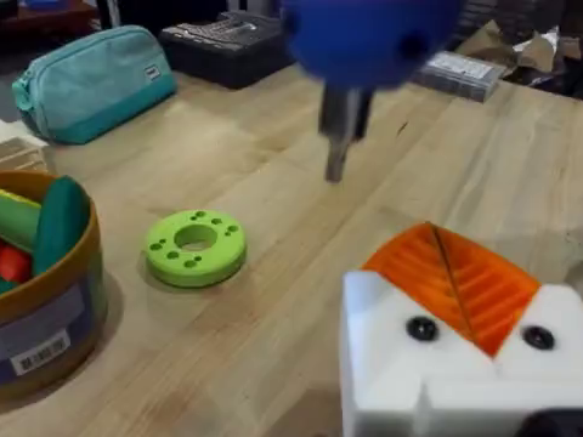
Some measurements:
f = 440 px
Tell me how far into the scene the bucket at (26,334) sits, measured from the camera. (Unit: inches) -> About 10 in from the camera.
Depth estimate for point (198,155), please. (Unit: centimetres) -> Close to 56 cm.
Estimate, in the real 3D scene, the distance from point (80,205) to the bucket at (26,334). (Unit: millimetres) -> Straight line: 83 mm.
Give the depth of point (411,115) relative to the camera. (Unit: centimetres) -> Its depth is about 69 cm.
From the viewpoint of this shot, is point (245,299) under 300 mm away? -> no
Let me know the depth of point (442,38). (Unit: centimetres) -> It's roughly 8 cm from the lens.
